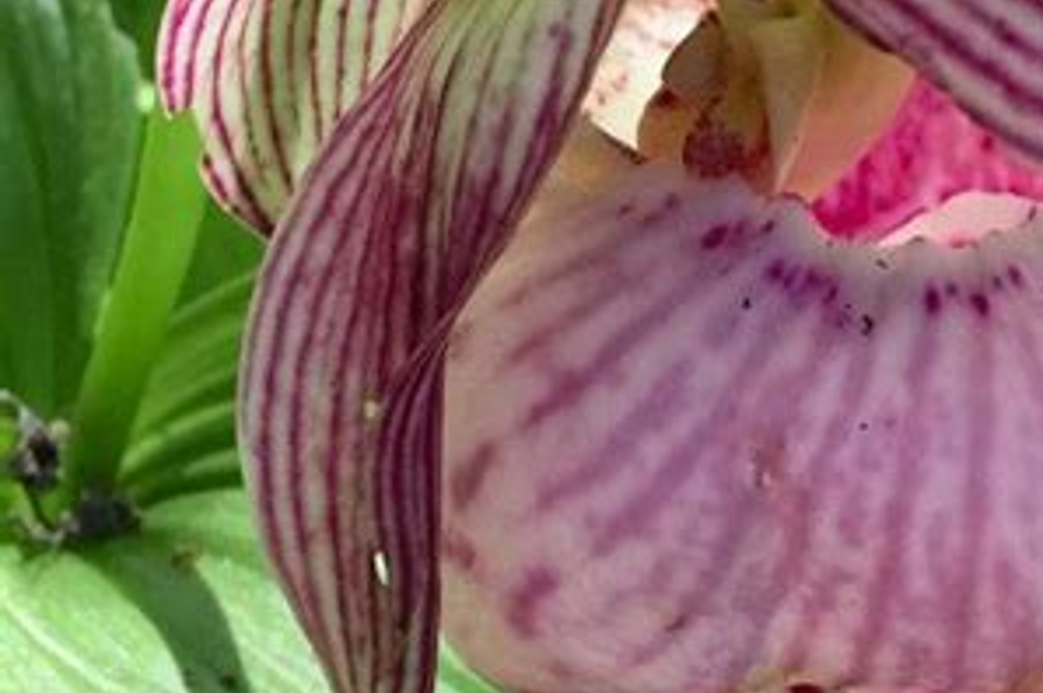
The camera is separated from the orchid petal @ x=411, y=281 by 215 millimeters.
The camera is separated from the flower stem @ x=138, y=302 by 262 millimeters.
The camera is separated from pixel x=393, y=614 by 212 millimeters.
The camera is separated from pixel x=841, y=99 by 230 millimeters.
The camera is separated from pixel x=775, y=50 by 228 millimeters.
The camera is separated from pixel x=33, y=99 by 280 millimeters.
